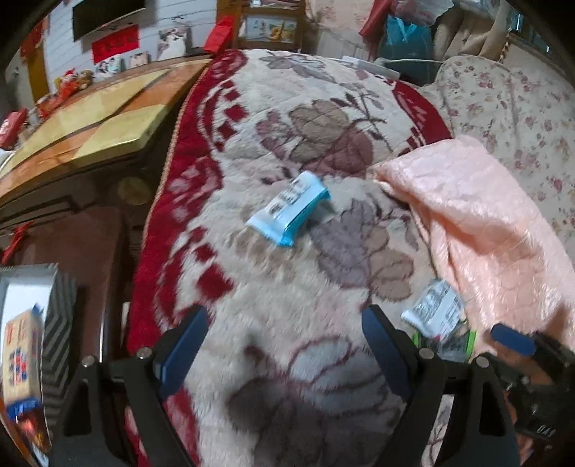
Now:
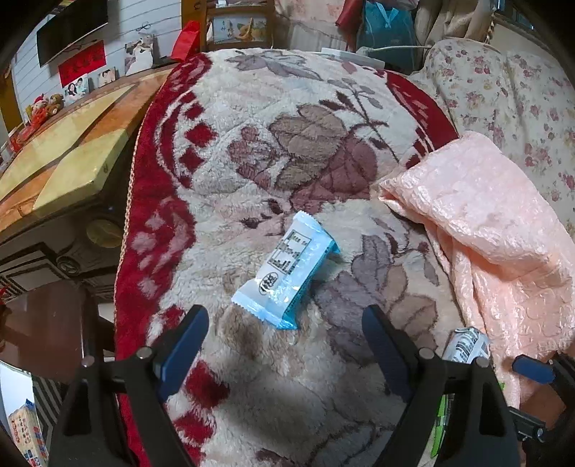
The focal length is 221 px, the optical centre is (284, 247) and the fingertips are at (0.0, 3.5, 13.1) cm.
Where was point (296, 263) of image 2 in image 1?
[297, 199]
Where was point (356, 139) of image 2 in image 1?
[357, 129]
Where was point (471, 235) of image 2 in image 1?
[442, 203]
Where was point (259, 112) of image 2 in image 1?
[283, 102]
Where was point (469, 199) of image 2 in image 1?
[449, 183]
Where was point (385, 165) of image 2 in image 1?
[380, 153]
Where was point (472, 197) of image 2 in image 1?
[452, 182]
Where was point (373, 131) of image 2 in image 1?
[372, 125]
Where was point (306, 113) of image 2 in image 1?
[319, 106]
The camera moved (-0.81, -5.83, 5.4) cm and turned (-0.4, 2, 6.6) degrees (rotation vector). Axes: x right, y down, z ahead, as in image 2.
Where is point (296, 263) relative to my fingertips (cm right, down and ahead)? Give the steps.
Match in image 1: (297, 199)
Lens distortion: small
Without the rotation = (297, 199) rotated by (0.4, -2, -6.6) degrees = (284, 197)
Parallax in y = 197 - 263 = -66 px
Pixels from centre = 197 - 247 = -50 px
Depth = (focal length * move down - pixels from centre * move ahead) / parallax = (221 * (-5.83) - (-50) * 5.4) / (-66) = (-1288.43 - (-270)) / (-66) = -1018.43 / (-66) = 15.4 cm
Right of the camera = (x - centre x) * depth / focal length = (296 - 284) * 15.4 / 221 = 0.8 cm
Down from the camera = (y - centre y) * depth / focal length = (263 - 247) * 15.4 / 221 = 1.1 cm
From the fingertips = (right, down, depth) - fingertips = (0.8, 1.1, 15.4) - (0.0, 3.5, 13.1) = (0.8, -2.4, 2.3) cm
Between the fingers? no
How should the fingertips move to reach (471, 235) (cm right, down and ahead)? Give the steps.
Match in image 1: (442, 203)
Lens distortion: too large to triangulate
Depth: about 14.8 cm
Right of the camera: about 17.0 cm
Down from the camera: about -1.1 cm
From the fingertips = (right, down, depth) - fingertips = (17.0, -1.1, 14.8) - (0.0, 3.5, 13.1) = (17.0, -4.6, 1.7) cm
Between the fingers? no
